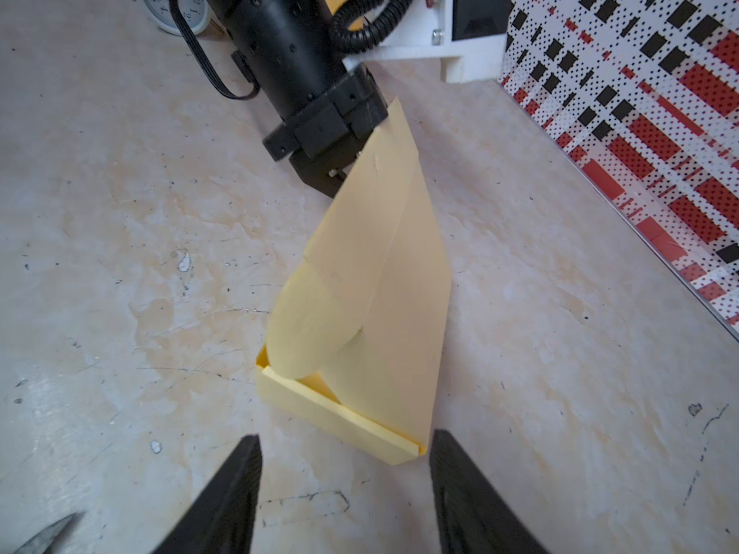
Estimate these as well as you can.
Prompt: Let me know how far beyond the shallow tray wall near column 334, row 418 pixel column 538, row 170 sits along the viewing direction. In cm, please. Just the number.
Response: 28.4

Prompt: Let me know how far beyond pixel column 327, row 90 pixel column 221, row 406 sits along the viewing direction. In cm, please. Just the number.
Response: 4.9

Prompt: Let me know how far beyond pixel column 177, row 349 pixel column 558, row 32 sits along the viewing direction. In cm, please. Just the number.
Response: 30.5

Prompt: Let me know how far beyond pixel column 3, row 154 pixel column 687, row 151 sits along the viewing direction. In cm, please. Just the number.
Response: 22.3

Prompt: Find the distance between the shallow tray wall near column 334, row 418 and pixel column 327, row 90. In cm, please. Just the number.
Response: 17.3

